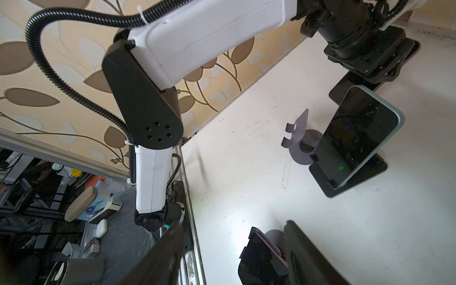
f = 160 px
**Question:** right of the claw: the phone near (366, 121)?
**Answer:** Yes.

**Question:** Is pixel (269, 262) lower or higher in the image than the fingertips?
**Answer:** Pixel (269, 262) is lower in the image.

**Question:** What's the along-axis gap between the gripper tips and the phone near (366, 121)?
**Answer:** Roughly 12.8 cm ahead of the tips.

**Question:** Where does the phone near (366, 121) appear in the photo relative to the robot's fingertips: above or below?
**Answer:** In the photo, the phone near (366, 121) is above the robot's fingertips.

